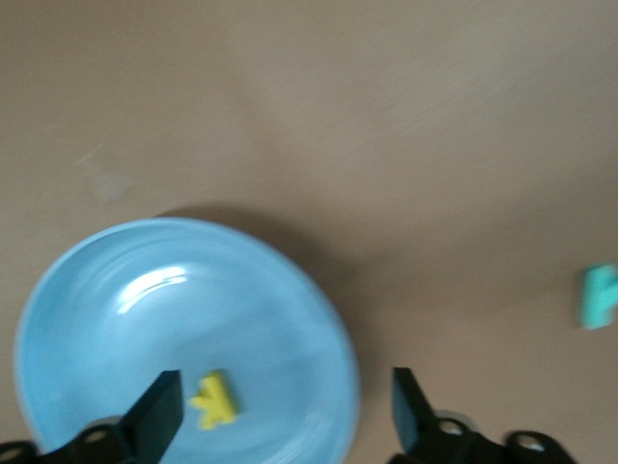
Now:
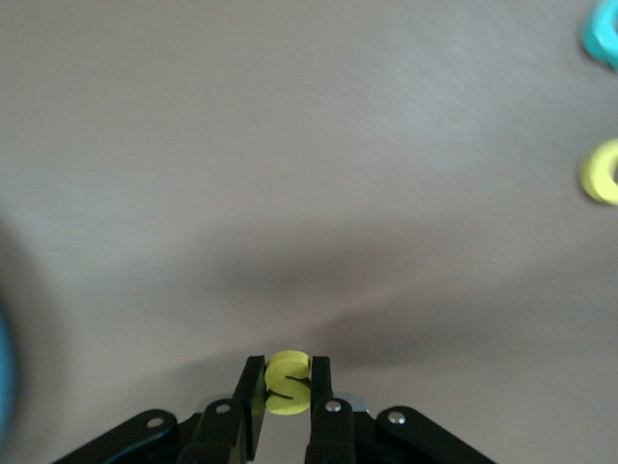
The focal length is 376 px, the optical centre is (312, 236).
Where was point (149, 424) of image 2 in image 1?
on the gripper
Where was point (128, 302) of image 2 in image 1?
[449, 311]
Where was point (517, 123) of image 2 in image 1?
out of view
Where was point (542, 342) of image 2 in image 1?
out of view
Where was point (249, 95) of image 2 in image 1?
[579, 123]
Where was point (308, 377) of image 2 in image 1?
on the gripper
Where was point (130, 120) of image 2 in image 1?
[463, 150]
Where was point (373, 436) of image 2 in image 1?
on the gripper
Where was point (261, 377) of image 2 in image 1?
on the gripper
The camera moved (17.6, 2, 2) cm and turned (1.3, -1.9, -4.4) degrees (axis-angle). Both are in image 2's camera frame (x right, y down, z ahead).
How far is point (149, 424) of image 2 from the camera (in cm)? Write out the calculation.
In image 1: it moves with the camera, so can't triangulate
Estimated depth ≈ 10.7 cm
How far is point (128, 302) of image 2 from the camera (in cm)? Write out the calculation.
In image 1: (449, 311)
Lens distortion: small
Corrected for the turn = (449, 311) rotated by (-1.3, 1.9, 4.4) degrees = (457, 332)
Shift in x = 457 - 128 = 329 px
Pixels from centre = 457 - 312 = 145 px
Depth = (focal length × move right - pixels from centre × move ahead) / shift = (376 × 17.6 - 145 × 2) / 329 = (6617.6 - 290) / 329 = 6327.6 / 329 = 19.2 cm
